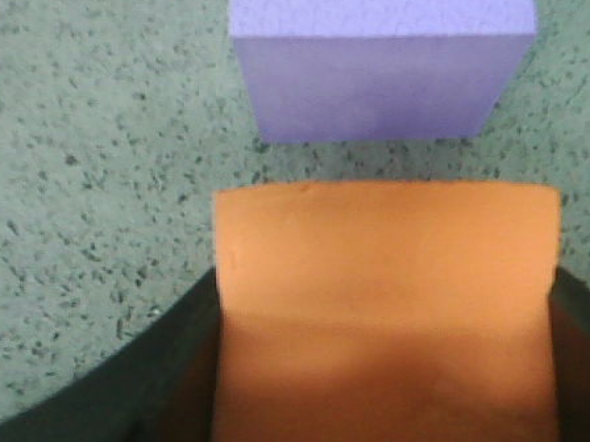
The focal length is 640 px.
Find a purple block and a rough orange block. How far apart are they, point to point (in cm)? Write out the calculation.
Purple block: at (382, 16), depth ~ 12.6 cm
Rough orange block: at (386, 371), depth ~ 10.0 cm
Difference in the image plane ~ 6.1 cm
Depth difference = 12.6 - 10.0 = 2.6 cm
Total distance = sqrt(difference in the image plane**2 + depth difference**2) = sqrt(6.1**2 + 2.6**2) = 6.6 cm
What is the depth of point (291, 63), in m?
0.134
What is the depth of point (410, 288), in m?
0.106
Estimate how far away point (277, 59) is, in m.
0.131
